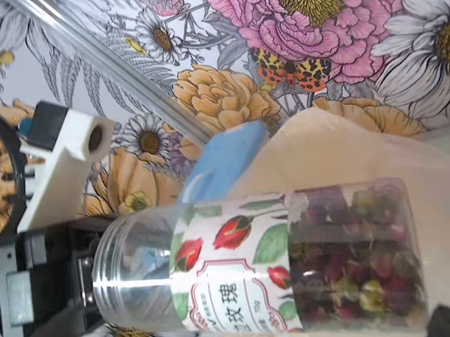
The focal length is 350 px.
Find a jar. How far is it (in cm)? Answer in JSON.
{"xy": [306, 259], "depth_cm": 14.7}
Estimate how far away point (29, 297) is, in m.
0.195
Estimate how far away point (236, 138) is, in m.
0.740
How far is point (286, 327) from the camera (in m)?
0.156
